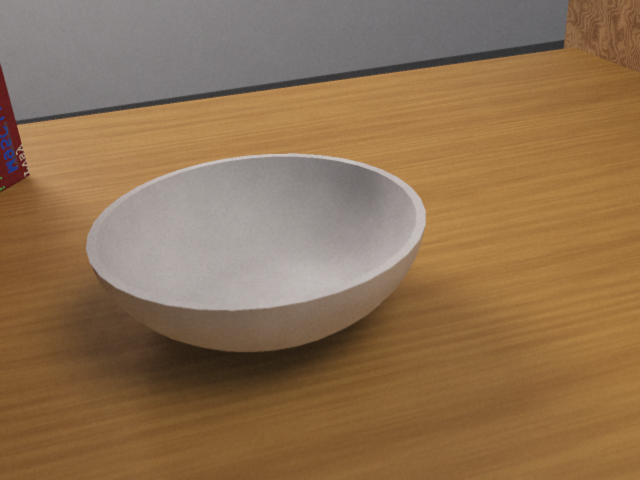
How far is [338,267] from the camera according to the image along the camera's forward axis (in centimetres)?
26.9

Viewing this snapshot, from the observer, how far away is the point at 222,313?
0.641 ft

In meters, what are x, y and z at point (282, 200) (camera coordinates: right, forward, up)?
(-0.015, 0.291, 0.016)

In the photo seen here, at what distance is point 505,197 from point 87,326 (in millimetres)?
183

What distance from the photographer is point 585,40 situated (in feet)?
1.703

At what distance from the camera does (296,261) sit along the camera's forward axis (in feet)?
0.900

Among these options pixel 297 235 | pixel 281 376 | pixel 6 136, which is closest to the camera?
pixel 281 376

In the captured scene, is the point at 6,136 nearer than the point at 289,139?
Yes

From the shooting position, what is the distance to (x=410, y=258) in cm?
22.0

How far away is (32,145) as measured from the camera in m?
0.415

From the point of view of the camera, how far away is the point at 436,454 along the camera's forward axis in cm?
19.0

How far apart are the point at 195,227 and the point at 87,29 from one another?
10.940 ft

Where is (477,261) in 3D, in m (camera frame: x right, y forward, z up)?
(0.059, 0.275, -0.008)

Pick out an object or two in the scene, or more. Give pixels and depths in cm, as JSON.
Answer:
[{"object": "bowl", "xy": [258, 249], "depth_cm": 28.3}]

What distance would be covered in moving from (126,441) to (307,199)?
0.403 ft

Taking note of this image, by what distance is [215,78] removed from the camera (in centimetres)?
359.8

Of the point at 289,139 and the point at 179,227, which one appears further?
the point at 289,139

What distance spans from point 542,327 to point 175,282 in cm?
12.7
